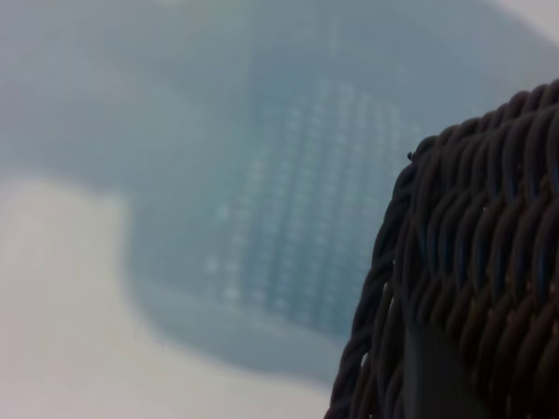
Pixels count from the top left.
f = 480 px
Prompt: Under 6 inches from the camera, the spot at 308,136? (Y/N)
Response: N.

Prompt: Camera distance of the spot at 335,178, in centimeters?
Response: 21.0 centimeters.

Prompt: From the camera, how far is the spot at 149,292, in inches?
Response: 7.2 inches.

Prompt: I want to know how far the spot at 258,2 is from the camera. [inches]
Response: 7.8 inches.

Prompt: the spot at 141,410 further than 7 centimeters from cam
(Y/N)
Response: Y.

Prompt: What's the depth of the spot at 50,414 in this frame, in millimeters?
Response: 169 millimeters.

